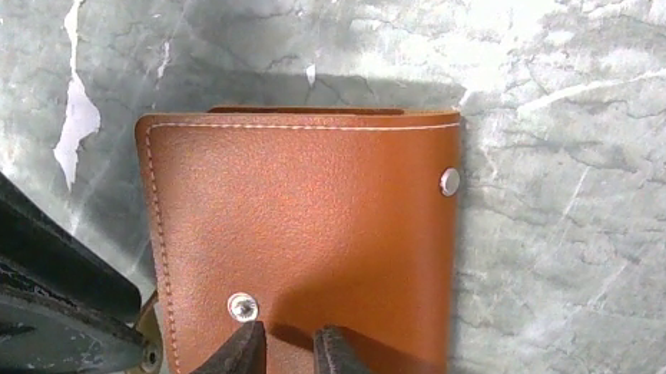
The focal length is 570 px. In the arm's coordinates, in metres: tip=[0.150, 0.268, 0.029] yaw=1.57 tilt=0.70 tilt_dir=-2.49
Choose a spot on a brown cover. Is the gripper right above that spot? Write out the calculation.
Brown cover: at (315, 212)
Where the gripper would land: (300, 329)
Error right in the image ≈ 0.005 m
Error up in the image ≈ 0.033 m
Image right, in the arm's axes = (cos(yaw), sin(yaw)) = (cos(1.57), sin(1.57)) = (0.001, 1.000)
Image up, in the arm's axes = (-sin(yaw), cos(yaw)) = (-1.000, 0.001)
Move = error right * image right + error up * image up = 0.005 * (0.001, 1.000) + 0.033 * (-1.000, 0.001) = (-0.033, 0.005) m
Goal = tip + move = (0.150, 0.268) + (-0.033, 0.005) = (0.117, 0.273) m
Length of the move = sqrt((-0.033)^2 + 0.005^2) = 0.033 m
Lined up (within 0.02 m)? 0.033 >= 0.02, so no
